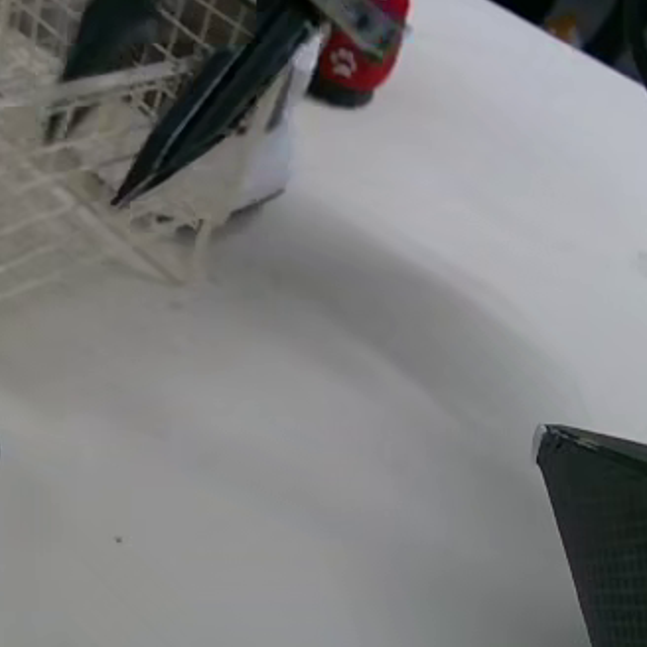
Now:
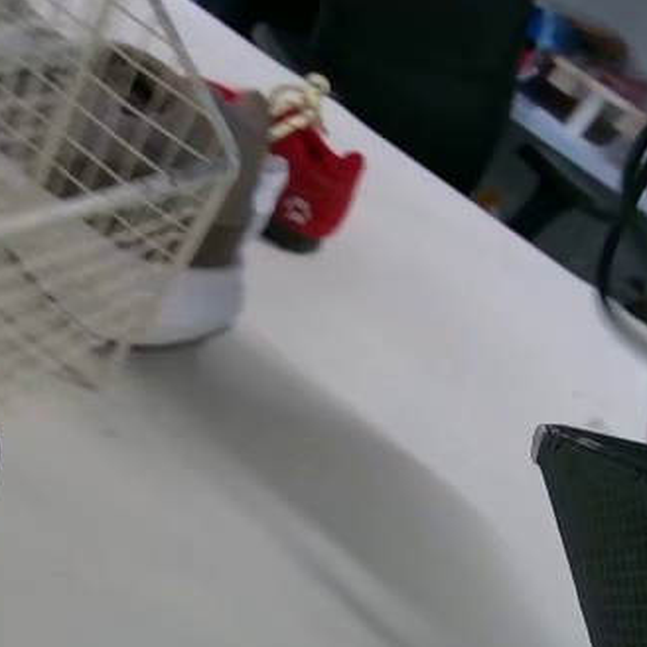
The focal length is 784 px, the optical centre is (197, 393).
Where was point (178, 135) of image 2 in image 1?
[211, 3]
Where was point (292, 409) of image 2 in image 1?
[353, 264]
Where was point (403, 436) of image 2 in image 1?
[468, 279]
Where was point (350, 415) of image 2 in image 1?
[411, 264]
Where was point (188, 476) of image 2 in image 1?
[254, 337]
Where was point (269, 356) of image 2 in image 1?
[325, 215]
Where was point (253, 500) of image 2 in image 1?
[319, 353]
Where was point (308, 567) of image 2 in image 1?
[377, 410]
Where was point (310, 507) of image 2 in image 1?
[376, 356]
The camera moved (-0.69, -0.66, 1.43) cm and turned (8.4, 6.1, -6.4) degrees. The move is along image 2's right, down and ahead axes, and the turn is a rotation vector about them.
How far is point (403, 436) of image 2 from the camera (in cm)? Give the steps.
Same point in image 1: (468, 279)
Lens distortion: small
Without the rotation = (468, 279) rotated by (-8.4, -6.1, 6.4) degrees = (380, 421)
Shift in x = 380 - 403 = -23 px
Pixels from centre = 380 - 197 = 183 px
Depth = (focal length · move right - pixels from centre · move ahead) / shift = (784 · (-0.69) - 183 · 1.43) / (-23) = (-540.96 - 261.69) / (-23) = -802.65 / (-23) = 34.9 cm
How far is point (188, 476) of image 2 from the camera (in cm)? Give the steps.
Same point in image 1: (254, 337)
Lens distortion: small
Without the rotation = (254, 337) rotated by (-8.4, -6.1, 6.4) degrees = (170, 454)
Shift in y = 454 - 476 = -22 px
Pixels from centre = 454 - 393 = 61 px
Depth = (focal length · move down - pixels from centre · move ahead) / shift = (784 · (-0.66) - 61 · 1.43) / (-22) = (-517.44 - 87.23) / (-22) = -604.67 / (-22) = 27.5 cm
